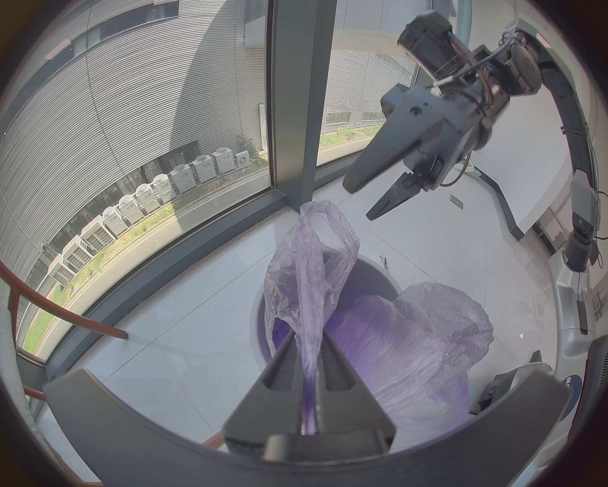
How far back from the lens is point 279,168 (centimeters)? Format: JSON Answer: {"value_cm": 54.9}
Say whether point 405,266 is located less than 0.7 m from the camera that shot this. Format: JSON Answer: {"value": true}
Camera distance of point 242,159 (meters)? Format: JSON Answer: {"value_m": 0.478}
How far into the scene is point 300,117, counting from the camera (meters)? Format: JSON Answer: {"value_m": 0.364}
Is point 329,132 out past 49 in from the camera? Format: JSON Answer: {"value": false}
